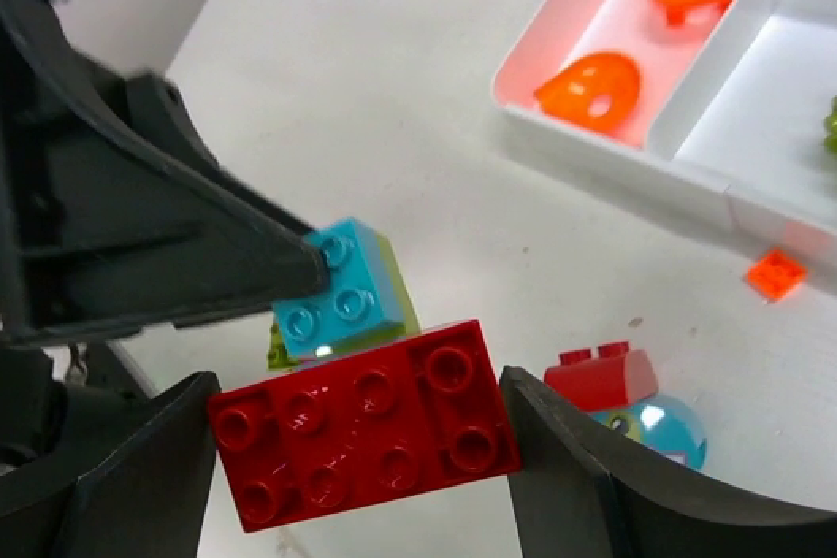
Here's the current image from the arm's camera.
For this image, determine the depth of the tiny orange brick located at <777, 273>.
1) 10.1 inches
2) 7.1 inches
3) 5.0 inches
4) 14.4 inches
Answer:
1
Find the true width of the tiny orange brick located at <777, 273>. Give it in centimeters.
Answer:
1.7 centimeters
